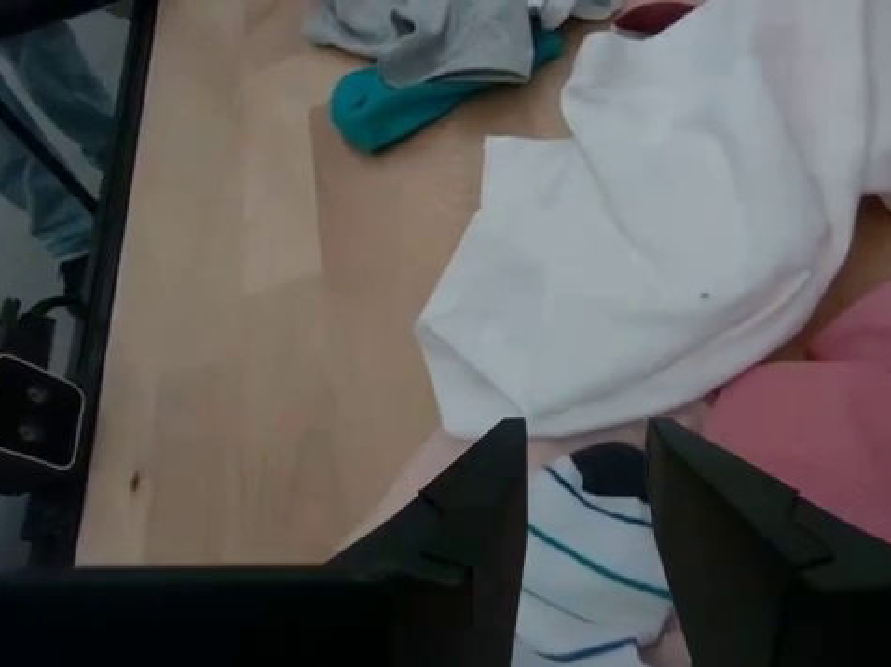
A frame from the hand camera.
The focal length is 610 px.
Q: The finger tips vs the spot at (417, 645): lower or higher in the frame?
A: Higher.
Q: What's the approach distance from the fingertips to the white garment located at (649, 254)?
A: 0.136 metres.
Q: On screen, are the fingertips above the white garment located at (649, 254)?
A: No.
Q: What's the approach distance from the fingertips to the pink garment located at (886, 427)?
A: 0.072 metres.
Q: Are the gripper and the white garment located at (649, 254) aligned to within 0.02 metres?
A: No.
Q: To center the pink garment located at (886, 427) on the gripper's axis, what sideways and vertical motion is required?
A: Right 0.102 metres, then down 0.037 metres.
